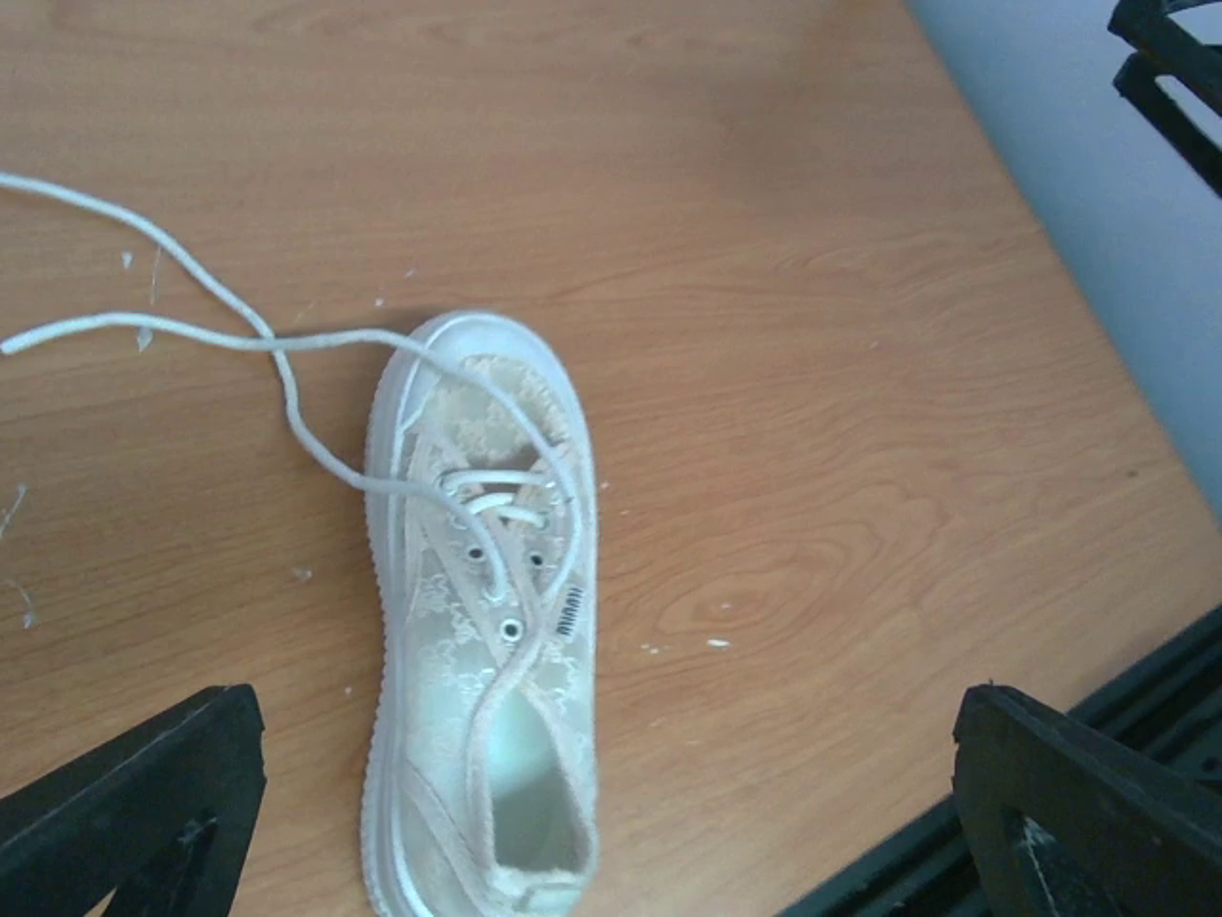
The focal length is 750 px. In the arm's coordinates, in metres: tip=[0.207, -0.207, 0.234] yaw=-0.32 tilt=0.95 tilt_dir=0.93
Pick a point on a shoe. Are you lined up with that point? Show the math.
Shoe: pixel (487, 612)
Where the gripper would land if lowered vertically: (391, 781)
Offset right in the image ≈ 0.023 m
Offset up in the image ≈ 0.055 m
Image right, in the arm's axes = (cos(yaw), sin(yaw)) = (cos(-0.32), sin(-0.32)) = (0.949, -0.315)
Image up, in the arm's axes = (-sin(yaw), cos(yaw)) = (0.315, 0.949)
Move = offset right × image right + offset up × image up = 0.023 × (0.949, -0.315) + 0.055 × (0.315, 0.949) = (0.039, 0.045) m
New position = tip + move = (0.207, -0.207) + (0.039, 0.045) = (0.246, -0.162) m
Distance to move = √(0.039² + 0.045²) = 0.060 m
Lined up (within 0.02 m)? 0.060 ≥ 0.02, so no
